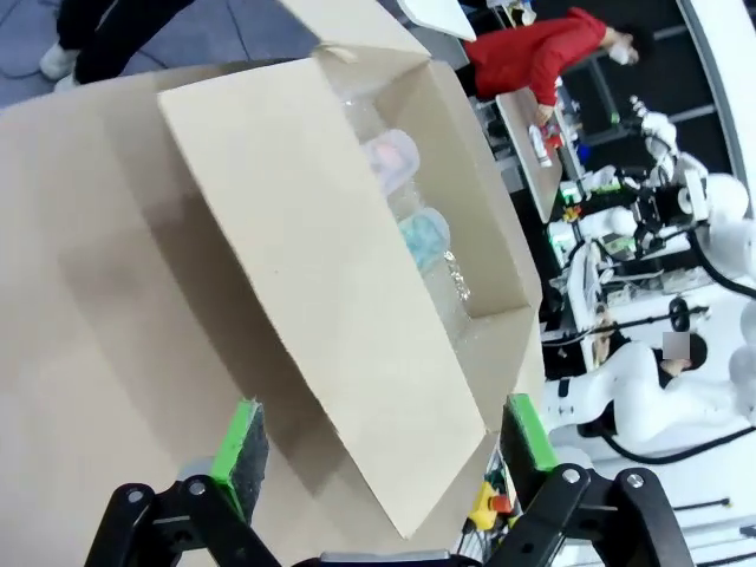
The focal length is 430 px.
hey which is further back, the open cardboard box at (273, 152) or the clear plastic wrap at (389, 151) In this photo, of the open cardboard box at (273, 152) and the clear plastic wrap at (389, 151), the more distant one is the clear plastic wrap.
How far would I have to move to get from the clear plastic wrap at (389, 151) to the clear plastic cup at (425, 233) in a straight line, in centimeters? The real-world distance between the clear plastic wrap at (389, 151) and the clear plastic cup at (425, 233) is approximately 10.3 centimeters.
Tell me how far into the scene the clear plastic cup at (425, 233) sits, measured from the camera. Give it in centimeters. The distance from the camera to the clear plastic cup at (425, 233) is 48.8 centimeters.
